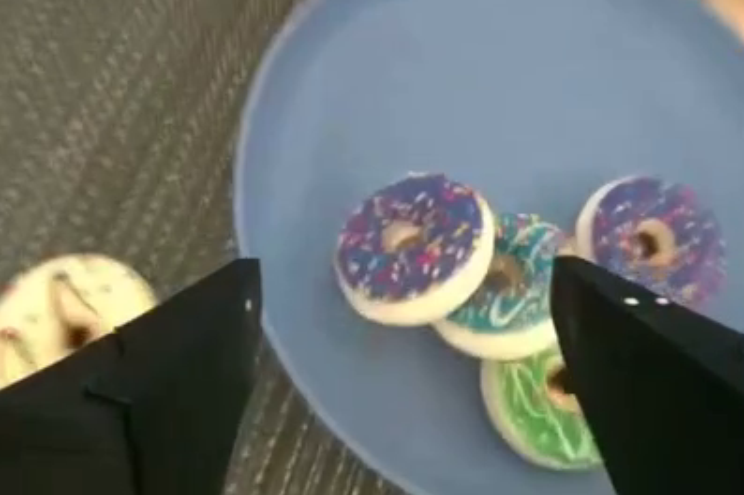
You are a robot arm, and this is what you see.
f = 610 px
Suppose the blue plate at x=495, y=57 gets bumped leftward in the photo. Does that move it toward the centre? yes
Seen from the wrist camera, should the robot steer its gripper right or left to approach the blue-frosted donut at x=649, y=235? right
